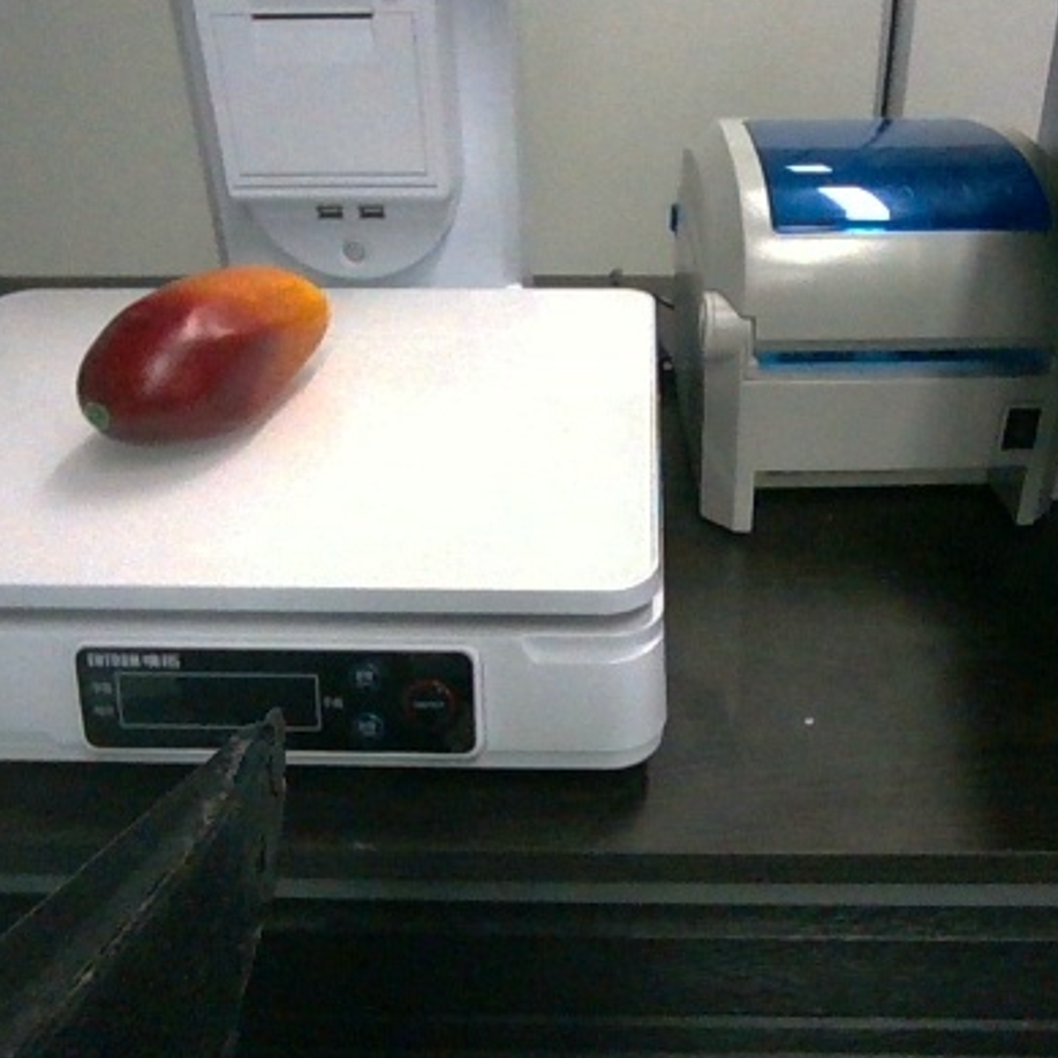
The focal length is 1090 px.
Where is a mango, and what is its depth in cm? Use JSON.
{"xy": [202, 357], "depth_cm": 40.0}
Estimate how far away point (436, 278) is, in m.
0.66
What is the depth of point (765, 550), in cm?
51.9
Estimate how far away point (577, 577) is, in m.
0.35
